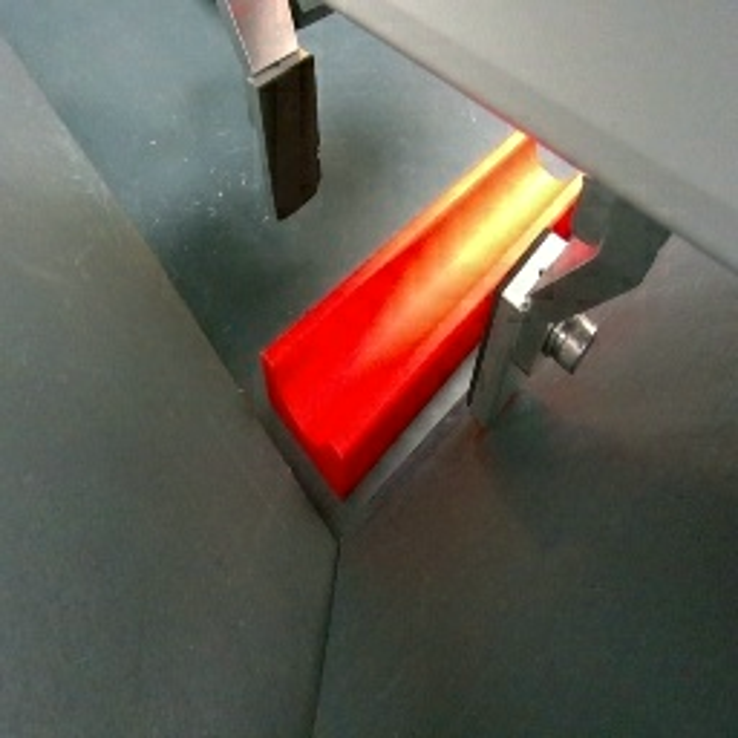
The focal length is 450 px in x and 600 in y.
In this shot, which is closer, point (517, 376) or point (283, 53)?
point (517, 376)

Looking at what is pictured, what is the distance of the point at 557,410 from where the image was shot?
11.3 centimetres

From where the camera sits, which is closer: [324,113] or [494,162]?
[494,162]

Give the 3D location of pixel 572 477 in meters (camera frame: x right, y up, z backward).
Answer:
(0.043, -0.016, -0.090)

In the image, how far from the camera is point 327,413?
0.473 feet

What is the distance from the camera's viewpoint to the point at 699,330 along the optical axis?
0.102 meters

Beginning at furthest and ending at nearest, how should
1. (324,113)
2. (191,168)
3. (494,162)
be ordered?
(324,113) > (191,168) > (494,162)

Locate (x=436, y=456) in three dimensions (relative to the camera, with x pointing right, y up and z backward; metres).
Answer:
(0.023, -0.020, -0.134)

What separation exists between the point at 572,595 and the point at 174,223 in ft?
0.625

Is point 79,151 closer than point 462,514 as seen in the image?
No

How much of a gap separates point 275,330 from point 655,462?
13.1 centimetres

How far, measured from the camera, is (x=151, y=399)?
0.119 meters

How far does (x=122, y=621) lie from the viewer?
0.077 m

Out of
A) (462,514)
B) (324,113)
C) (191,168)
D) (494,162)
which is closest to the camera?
(462,514)

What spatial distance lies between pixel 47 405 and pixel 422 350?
0.104m

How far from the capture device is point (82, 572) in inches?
3.08

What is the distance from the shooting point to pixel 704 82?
53 millimetres

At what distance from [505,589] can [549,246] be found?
2.48 inches

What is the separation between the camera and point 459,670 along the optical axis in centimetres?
7.3

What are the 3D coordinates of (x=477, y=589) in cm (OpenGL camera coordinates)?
(2.2, -3.1, -8.4)

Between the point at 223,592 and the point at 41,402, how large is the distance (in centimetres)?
5.0

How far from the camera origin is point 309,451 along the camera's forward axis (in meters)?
0.143

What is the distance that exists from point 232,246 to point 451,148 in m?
0.118
